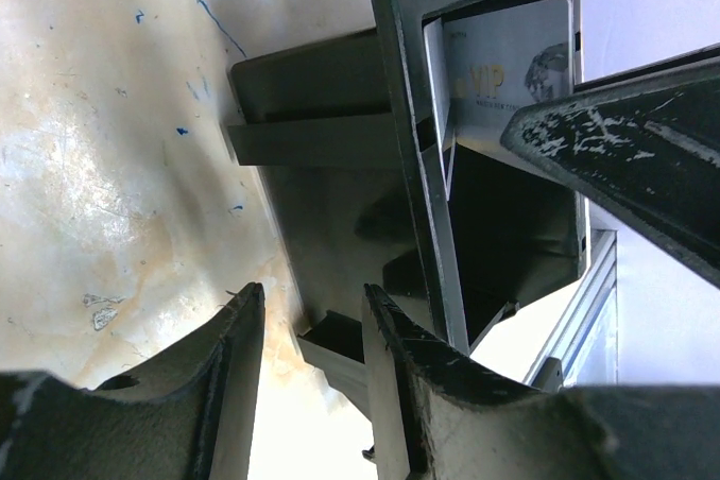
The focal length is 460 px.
The pale silvery credit card lies at roughly 18 centimeters from the camera.
